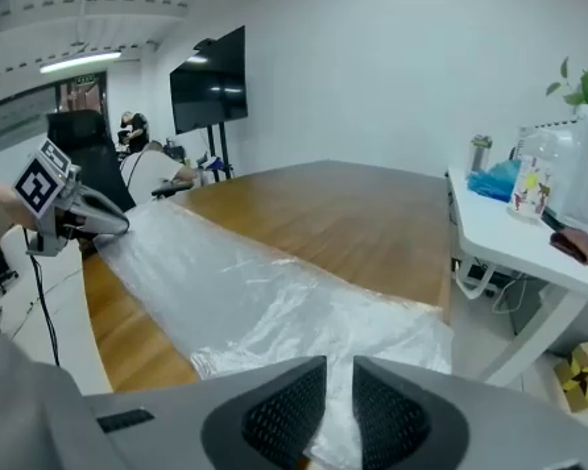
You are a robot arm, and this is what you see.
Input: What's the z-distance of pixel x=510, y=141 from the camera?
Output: Estimated at 634 mm.
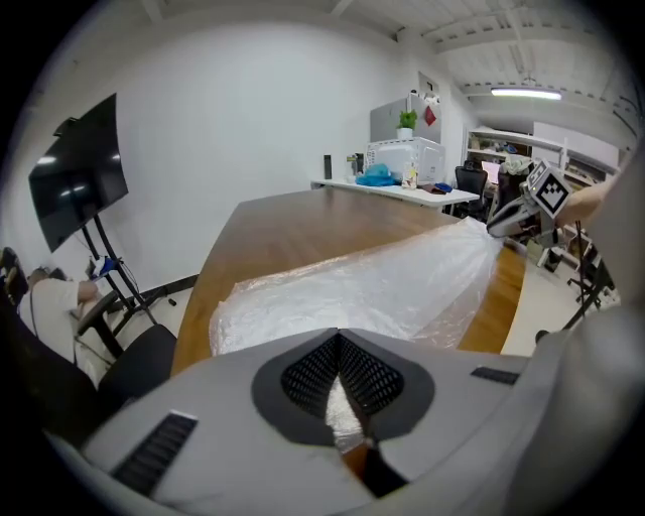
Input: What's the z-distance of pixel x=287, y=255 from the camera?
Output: Estimated at 226 mm.
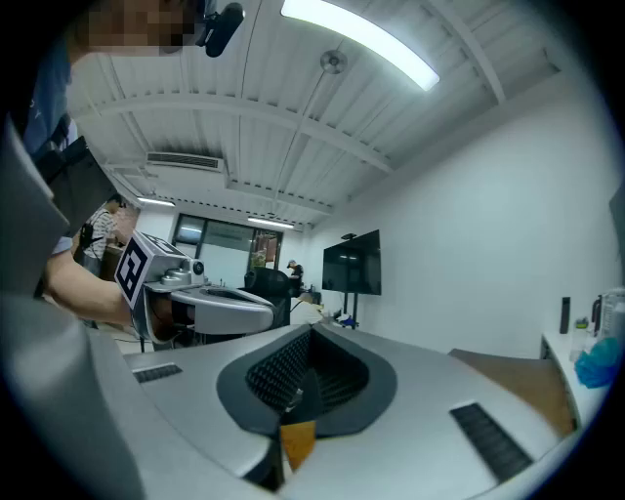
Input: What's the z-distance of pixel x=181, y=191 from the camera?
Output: Estimated at 2731 mm.
